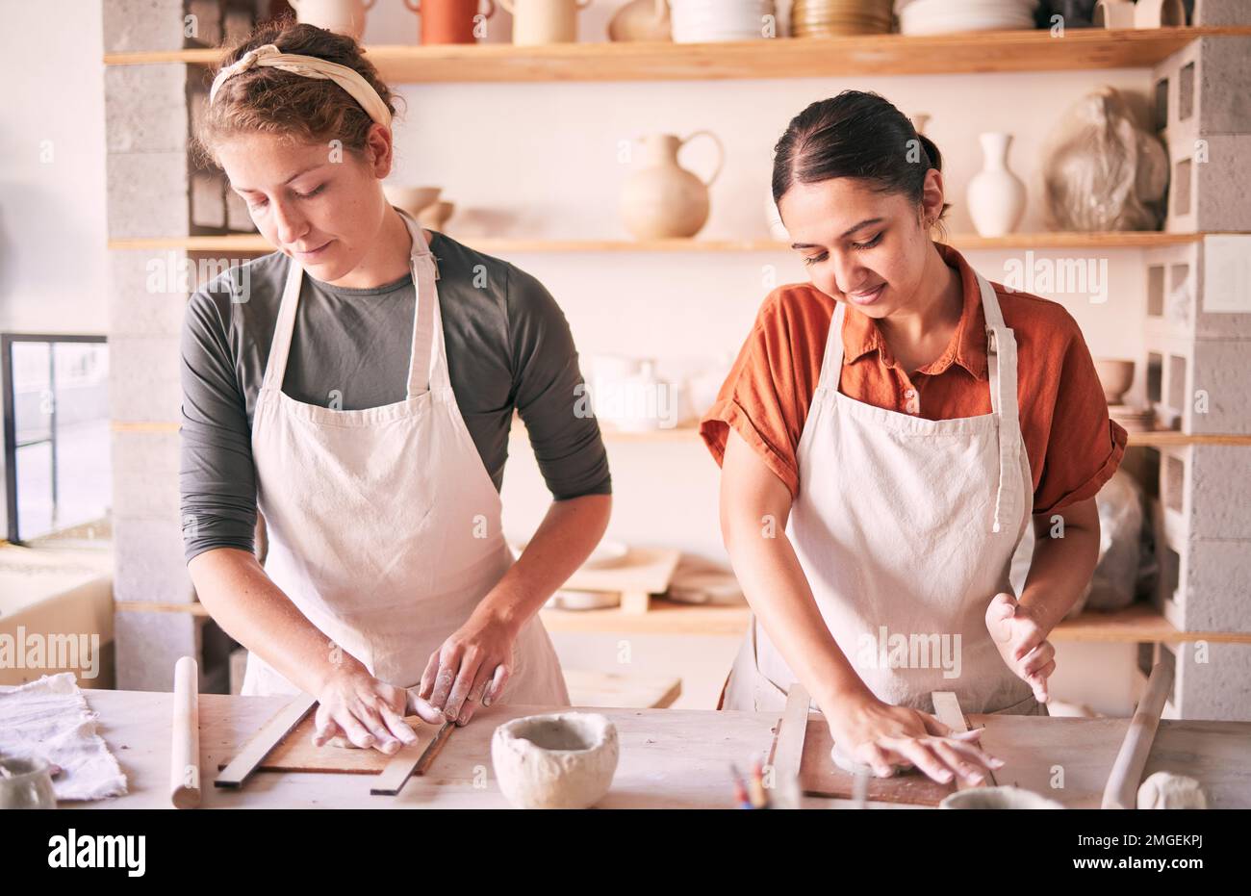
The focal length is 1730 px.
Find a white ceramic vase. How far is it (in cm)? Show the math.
Pixel: (996, 189)
Edges: (995, 236), (996, 132)
Apparent span = sqrt((996 - 995)^2 + (236 - 132)^2) = 104 px
True span ≈ 20.5 cm
Distance from the camera = focal length * true span / apparent span = 1730 * 20.5 / 104 = 341.0 cm
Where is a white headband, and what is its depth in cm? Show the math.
Pixel: (309, 71)
Edges: (221, 69), (389, 109)
Apparent span = sqrt((389 - 221)^2 + (109 - 69)^2) = 173 px
True span ≈ 21.2 cm
Distance from the camera = focal length * true span / apparent span = 1730 * 21.2 / 173 = 212.0 cm
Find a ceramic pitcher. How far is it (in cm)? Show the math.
Pixel: (666, 191)
Edges: (651, 238), (696, 132)
Apparent span = sqrt((696 - 651)^2 + (238 - 132)^2) = 115 px
True span ≈ 23.1 cm
Distance from the camera = focal length * true span / apparent span = 1730 * 23.1 / 115 = 347.5 cm
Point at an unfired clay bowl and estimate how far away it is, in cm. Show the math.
Pixel: (555, 759)
Edges: (495, 765), (618, 754)
Apparent span = sqrt((618 - 495)^2 + (765 - 754)^2) = 123 px
True span ≈ 12.9 cm
Distance from the camera = focal length * true span / apparent span = 1730 * 12.9 / 123 = 181.4 cm
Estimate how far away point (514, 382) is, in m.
2.280
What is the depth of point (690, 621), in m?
3.509
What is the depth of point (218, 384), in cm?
221.3
